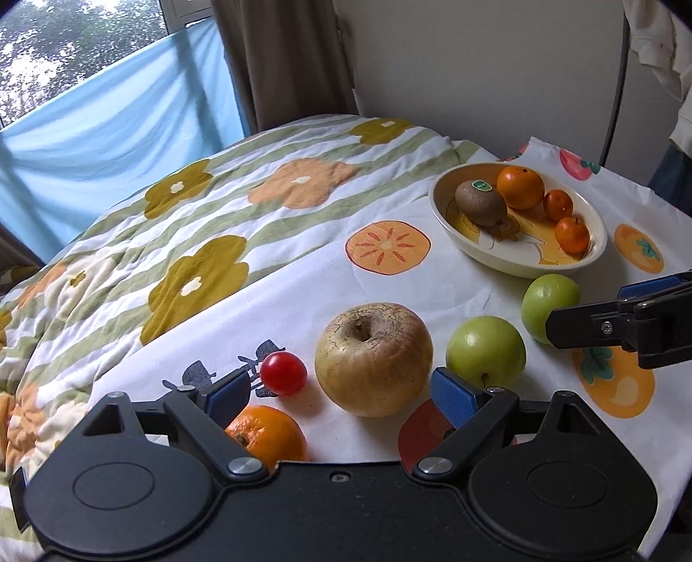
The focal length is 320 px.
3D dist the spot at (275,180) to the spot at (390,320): 765 mm.
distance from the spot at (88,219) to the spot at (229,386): 1511 mm.
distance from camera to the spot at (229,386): 120 mm.
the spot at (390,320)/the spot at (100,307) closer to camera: The spot at (390,320).
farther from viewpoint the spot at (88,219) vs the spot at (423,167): The spot at (88,219).
